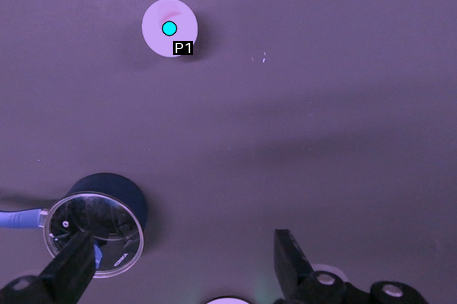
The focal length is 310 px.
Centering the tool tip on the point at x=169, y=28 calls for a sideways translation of four centimetres to the left.
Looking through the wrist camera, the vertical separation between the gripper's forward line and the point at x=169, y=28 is nineteen centimetres up.
